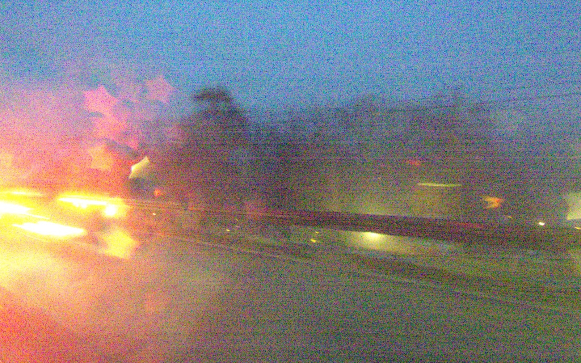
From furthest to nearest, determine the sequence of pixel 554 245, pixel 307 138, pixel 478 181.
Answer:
pixel 307 138 > pixel 478 181 > pixel 554 245

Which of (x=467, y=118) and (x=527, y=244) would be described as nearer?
(x=527, y=244)

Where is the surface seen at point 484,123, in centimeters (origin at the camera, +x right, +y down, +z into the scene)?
(2625, -766, 5054)

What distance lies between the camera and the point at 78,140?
23059 millimetres

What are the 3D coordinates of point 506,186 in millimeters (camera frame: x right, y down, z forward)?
(24146, 575, 42216)

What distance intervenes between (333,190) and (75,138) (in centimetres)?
3275

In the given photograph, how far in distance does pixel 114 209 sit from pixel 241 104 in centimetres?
3012

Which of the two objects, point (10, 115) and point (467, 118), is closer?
point (10, 115)

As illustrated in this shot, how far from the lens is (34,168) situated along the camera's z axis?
44.7 metres

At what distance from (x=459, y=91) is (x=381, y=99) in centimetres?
990

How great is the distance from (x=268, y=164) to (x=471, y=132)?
35.3 meters

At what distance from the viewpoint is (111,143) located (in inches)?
2335

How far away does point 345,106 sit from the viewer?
51.4 m

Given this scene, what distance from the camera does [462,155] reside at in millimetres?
47231

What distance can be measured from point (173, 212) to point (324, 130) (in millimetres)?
40772

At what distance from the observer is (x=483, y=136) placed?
48.5 meters

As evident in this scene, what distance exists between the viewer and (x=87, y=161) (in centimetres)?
5505

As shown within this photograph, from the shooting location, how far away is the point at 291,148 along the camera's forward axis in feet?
191

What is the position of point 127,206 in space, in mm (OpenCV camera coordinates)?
(-2891, 436, 6274)

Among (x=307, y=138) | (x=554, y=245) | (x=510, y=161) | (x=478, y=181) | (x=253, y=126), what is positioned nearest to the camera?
(x=554, y=245)

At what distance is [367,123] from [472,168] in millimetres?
13475

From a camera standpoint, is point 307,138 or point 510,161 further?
point 307,138

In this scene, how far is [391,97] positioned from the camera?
51848mm
